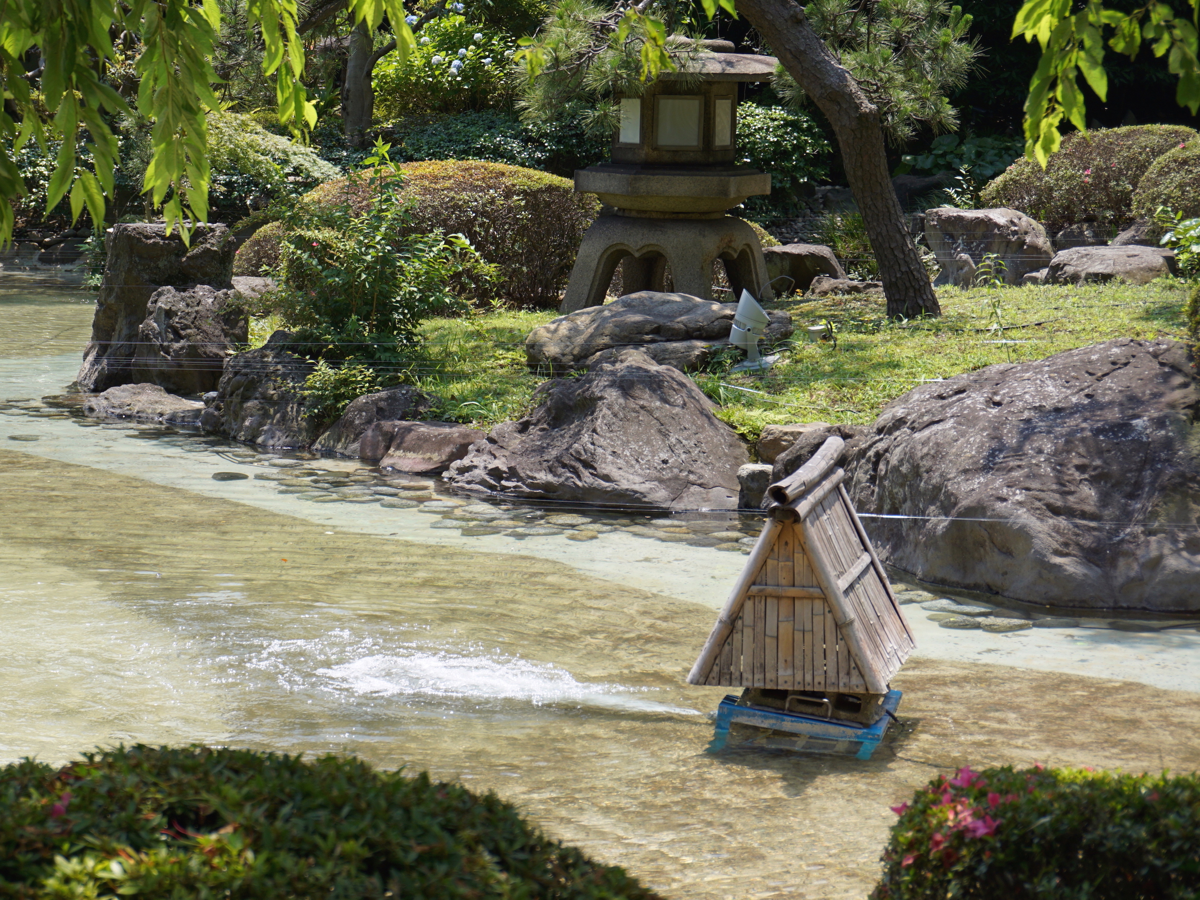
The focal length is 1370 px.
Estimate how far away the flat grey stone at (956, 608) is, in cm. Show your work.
Edges: (920, 602), (993, 610)
Physical size ≈ 32.9 cm
Size in the image = √((993 - 920)² + (610 - 602)²) = 73 px
Distance from the camera = focal length × physical size / size in the image = 1370 × 32.9 / 73 = 617.4 cm
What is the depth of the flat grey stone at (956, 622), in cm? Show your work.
Edges: (937, 622), (981, 622)
Physical size ≈ 19.1 cm
Size in the image = 981 - 937 = 44 px
Distance from the camera = focal length × physical size / size in the image = 1370 × 19.1 / 44 = 594.7 cm
